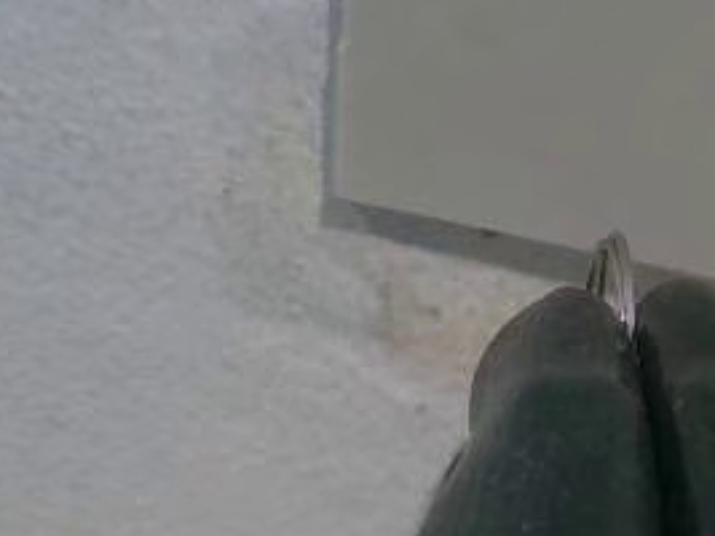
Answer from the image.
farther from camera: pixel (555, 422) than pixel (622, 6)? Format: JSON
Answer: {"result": false}
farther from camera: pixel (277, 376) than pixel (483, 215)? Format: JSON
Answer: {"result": true}
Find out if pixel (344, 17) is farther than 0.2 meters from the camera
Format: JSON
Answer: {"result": false}
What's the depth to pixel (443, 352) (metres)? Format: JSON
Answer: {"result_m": 0.173}
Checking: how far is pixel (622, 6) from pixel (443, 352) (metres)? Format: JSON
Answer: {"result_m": 0.064}
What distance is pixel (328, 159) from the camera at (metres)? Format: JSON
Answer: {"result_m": 0.168}
